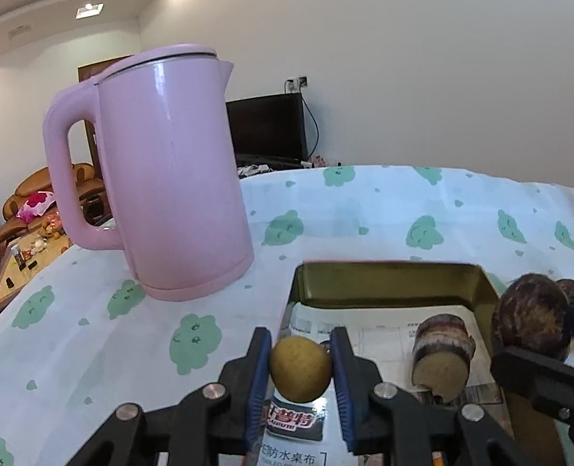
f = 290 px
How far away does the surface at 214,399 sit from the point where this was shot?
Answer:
7.0cm.
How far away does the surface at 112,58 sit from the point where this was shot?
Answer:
300.3cm.
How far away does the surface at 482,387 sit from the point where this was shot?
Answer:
13.8cm.
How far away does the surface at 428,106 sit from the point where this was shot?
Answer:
121.5cm.
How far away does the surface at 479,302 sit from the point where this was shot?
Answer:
18.3cm.
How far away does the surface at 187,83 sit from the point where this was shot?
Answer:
20.8cm.
